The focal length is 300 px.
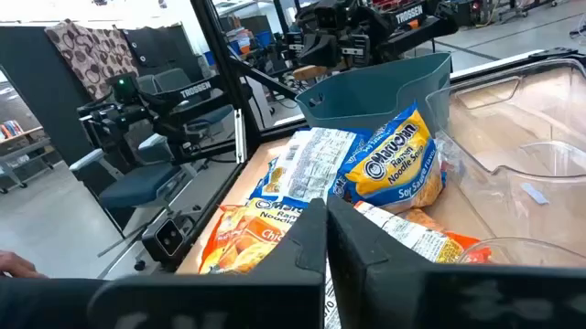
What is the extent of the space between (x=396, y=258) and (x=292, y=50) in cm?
65.4

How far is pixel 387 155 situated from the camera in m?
0.337

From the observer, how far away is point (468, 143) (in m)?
0.471

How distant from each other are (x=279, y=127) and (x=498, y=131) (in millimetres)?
500

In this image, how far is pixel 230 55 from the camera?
0.689 m

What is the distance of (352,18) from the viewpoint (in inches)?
23.59

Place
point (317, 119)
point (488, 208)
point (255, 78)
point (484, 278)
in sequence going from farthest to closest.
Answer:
point (255, 78) > point (317, 119) > point (488, 208) > point (484, 278)

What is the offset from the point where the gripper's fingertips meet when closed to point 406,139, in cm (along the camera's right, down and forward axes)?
(12.0, -4.9, 23.4)

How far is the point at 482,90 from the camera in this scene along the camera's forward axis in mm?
647

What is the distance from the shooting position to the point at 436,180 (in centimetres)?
35.9

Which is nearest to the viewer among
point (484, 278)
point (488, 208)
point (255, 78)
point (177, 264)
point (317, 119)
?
point (484, 278)

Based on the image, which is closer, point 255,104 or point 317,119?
point 317,119

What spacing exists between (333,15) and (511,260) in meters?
0.510

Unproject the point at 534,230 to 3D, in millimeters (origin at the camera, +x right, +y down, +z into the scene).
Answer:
(231, 62, 281)

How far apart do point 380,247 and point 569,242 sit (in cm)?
29.8

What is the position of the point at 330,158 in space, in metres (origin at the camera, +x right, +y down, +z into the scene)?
(0.046, -0.009, 0.368)

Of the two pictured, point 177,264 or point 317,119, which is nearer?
point 177,264

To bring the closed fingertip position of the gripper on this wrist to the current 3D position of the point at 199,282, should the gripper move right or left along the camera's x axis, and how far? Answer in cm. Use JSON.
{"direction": "left", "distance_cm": 2.2}

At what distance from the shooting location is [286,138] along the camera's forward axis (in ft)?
2.570

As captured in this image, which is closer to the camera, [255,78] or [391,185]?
[391,185]

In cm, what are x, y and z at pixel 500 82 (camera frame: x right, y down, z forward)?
(45.6, -18.3, 64.7)

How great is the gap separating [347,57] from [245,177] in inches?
12.62

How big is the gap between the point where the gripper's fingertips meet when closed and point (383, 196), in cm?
23.8

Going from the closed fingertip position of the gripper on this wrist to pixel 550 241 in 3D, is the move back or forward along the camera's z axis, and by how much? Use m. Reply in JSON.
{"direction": "forward", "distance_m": 0.158}

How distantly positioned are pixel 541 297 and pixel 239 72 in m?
0.733

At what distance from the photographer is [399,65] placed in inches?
24.43

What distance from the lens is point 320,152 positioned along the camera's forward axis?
379mm
